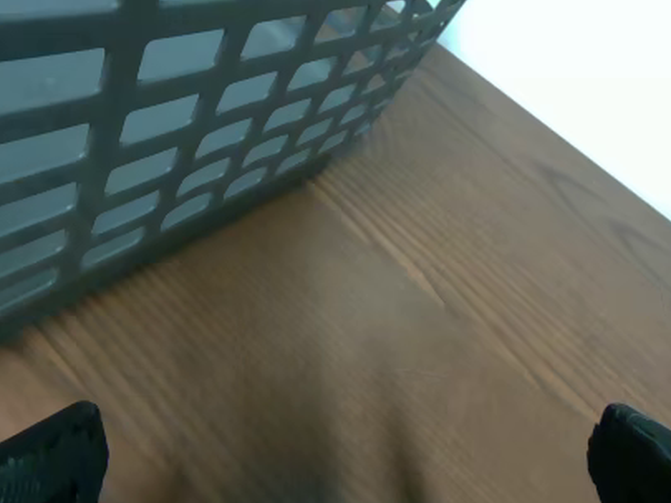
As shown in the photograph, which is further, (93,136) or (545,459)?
(545,459)

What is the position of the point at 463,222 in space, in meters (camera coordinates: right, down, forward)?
(0.094, -0.022, 0.397)

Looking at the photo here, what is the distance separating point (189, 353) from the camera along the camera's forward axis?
0.244 m

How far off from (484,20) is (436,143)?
0.209 meters

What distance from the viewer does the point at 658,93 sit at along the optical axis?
1.691ft

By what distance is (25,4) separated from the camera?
306mm

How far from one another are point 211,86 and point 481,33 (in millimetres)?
500

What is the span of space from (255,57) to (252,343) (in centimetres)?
14.1

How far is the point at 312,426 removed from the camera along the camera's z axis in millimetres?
247

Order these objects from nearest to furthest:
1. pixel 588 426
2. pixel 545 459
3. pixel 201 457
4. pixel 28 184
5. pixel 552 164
pixel 28 184, pixel 201 457, pixel 545 459, pixel 588 426, pixel 552 164

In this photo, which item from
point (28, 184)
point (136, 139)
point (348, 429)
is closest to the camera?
point (28, 184)

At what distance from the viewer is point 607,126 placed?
55.6 cm

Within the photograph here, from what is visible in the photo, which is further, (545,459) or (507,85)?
(507,85)

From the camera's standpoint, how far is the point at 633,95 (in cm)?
52.8

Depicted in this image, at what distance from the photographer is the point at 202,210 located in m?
0.245

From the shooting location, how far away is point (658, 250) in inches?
19.81

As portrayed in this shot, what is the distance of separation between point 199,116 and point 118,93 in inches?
1.56

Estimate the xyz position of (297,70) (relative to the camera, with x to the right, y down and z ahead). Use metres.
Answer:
(-0.014, -0.066, 0.196)

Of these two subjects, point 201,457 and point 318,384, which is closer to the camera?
point 201,457

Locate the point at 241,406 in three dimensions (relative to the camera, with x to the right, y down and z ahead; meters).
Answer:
(-0.042, 0.068, 0.239)

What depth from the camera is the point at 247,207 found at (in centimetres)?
30.7

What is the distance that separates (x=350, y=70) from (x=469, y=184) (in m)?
0.227

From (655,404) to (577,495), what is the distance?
118mm
